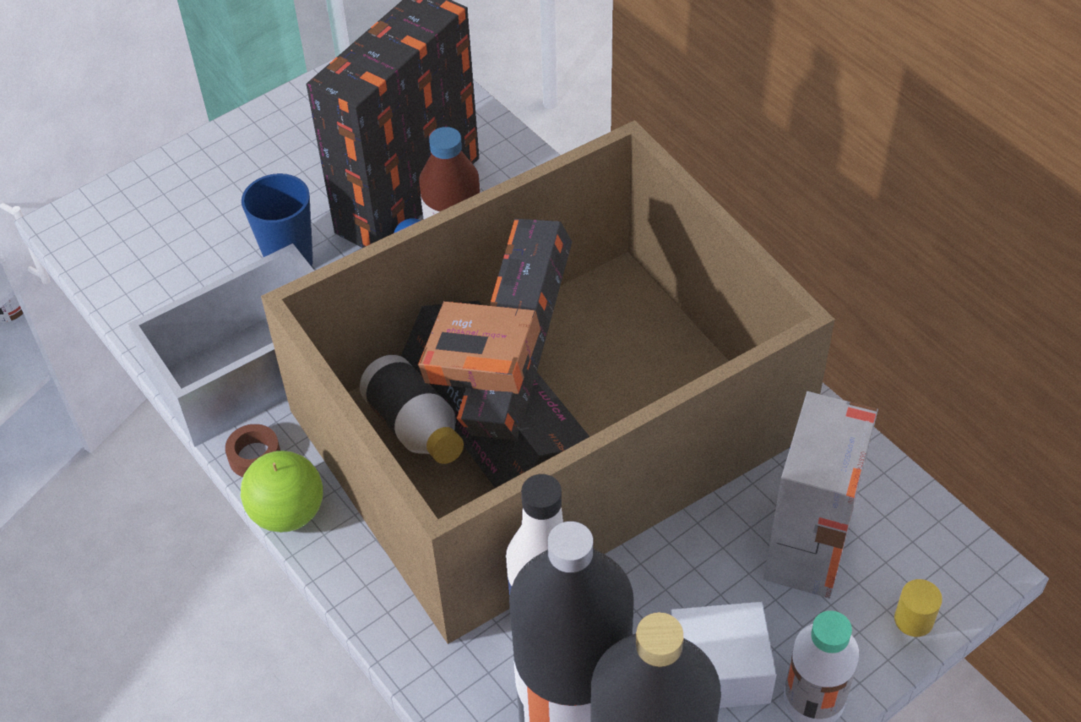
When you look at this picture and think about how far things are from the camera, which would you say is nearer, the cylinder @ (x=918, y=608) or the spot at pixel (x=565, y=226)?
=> the cylinder @ (x=918, y=608)
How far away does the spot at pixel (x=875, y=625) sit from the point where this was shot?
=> 4.3 ft
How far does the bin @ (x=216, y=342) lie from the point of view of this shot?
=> 5.0 ft
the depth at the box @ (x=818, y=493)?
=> 4.0 ft
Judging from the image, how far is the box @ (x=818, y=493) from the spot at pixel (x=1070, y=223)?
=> 1.8 ft
